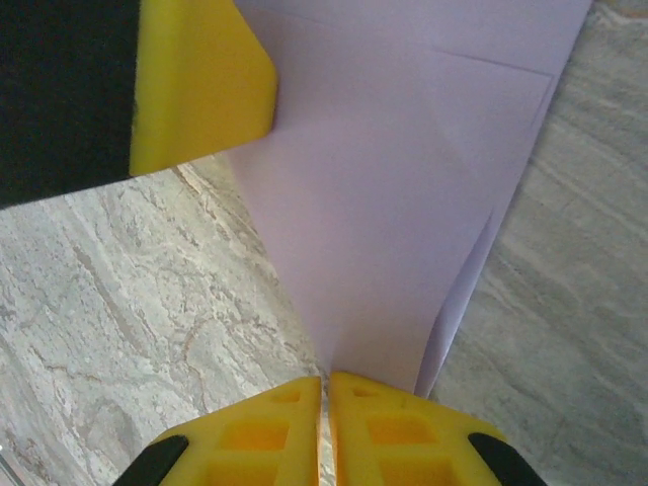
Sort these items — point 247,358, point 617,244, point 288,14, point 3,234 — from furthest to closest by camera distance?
point 3,234 → point 247,358 → point 288,14 → point 617,244

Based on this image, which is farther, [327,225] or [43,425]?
[43,425]

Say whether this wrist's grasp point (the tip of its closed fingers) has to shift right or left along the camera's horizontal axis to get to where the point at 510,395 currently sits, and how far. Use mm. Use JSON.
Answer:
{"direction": "right", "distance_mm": 34}

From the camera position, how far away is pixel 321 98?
0.273 ft

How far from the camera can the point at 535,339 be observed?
0.234ft

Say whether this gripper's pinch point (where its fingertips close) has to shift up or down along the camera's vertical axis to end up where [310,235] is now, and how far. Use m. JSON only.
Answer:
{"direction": "up", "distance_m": 0.037}

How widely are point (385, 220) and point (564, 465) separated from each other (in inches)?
2.23

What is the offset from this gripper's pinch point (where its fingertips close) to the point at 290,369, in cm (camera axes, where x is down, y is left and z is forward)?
(-0.4, 1.0, 0.6)

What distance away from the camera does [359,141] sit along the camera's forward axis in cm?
8.1

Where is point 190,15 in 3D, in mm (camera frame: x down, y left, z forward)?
(-33, 19, 57)

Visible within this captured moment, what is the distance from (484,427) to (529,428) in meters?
0.02

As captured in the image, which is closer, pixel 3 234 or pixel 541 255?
pixel 541 255

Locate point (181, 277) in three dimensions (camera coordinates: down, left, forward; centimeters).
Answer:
(1.0, 4.1, 11.3)

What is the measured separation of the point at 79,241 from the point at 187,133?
0.10 m

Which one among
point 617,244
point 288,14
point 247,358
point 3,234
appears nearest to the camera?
point 617,244

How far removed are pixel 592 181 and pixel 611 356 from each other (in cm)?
3.0

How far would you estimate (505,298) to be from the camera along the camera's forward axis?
7.3 centimetres

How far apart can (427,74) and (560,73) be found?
2.2 centimetres

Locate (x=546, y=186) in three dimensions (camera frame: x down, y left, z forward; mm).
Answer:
(-10, -37, 67)

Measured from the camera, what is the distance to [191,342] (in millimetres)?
115

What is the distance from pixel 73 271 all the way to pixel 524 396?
0.14 m

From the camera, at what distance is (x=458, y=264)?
2.98 inches

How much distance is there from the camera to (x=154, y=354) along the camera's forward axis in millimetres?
125

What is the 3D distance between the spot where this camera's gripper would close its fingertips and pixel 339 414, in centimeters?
2.3

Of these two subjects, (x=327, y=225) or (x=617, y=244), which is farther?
(x=327, y=225)

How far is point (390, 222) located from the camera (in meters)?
0.08

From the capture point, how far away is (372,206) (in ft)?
0.27
